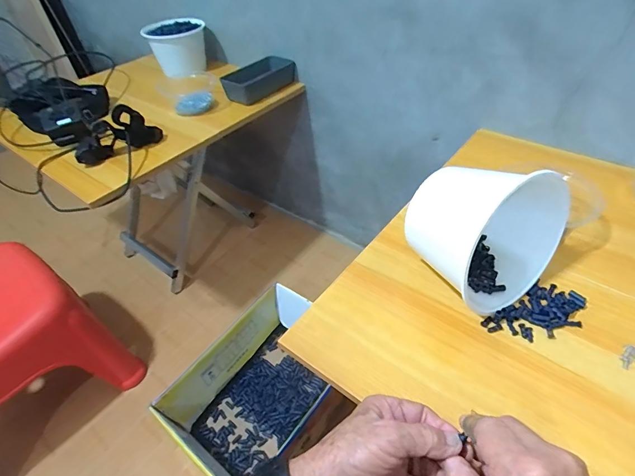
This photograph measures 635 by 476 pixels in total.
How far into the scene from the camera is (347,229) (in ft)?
4.08

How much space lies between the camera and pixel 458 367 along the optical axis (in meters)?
0.41

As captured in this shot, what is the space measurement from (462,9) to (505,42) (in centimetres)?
9.5

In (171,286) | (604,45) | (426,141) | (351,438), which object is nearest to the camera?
(351,438)

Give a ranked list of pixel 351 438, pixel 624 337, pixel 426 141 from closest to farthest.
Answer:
pixel 351 438 < pixel 624 337 < pixel 426 141

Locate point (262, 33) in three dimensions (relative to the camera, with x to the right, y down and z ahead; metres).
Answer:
(-0.148, -0.556, 1.040)

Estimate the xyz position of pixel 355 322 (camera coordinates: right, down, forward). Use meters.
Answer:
(0.046, 0.101, 0.455)

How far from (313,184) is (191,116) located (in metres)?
0.46

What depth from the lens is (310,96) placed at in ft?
3.29

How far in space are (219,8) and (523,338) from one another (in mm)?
1116

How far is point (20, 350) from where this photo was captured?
71.7 centimetres

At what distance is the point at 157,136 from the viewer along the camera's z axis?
81.5cm

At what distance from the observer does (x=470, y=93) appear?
2.450 ft

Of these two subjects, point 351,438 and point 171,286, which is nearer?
point 351,438

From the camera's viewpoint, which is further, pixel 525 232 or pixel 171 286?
pixel 171 286

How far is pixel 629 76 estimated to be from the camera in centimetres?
57.7

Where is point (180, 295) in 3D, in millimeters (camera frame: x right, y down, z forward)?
(-426, 178, 1186)

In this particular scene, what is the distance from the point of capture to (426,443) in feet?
0.94

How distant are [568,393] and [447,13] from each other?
63.9cm

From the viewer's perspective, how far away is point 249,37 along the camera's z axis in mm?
1094

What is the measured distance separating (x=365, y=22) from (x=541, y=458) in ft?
2.67

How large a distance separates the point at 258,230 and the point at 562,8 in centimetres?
104.4
